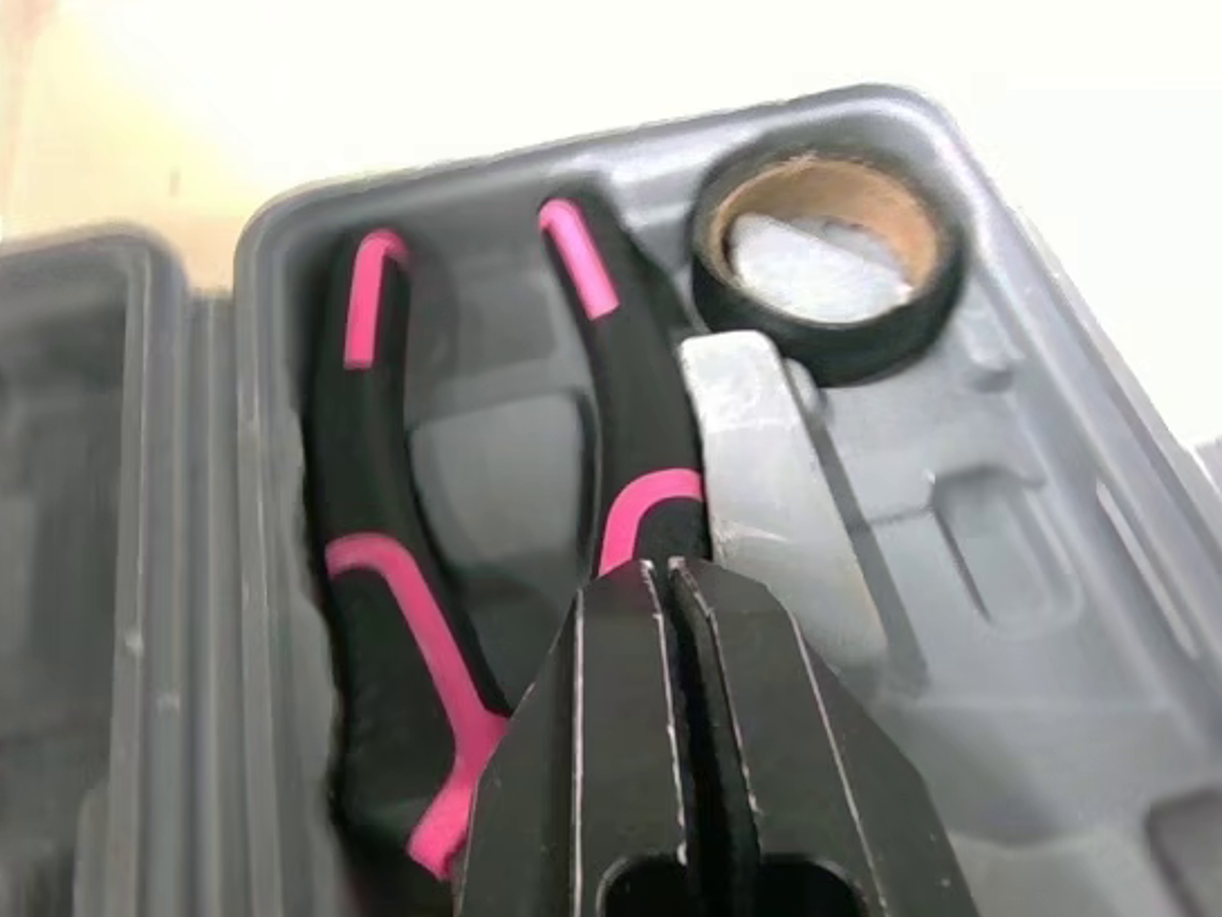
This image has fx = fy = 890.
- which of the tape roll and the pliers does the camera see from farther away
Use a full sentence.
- Depth comparison of the tape roll and the pliers: the farther is the tape roll.
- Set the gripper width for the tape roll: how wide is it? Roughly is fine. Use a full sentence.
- Width-wise, the tape roll comes in at 4 centimetres.
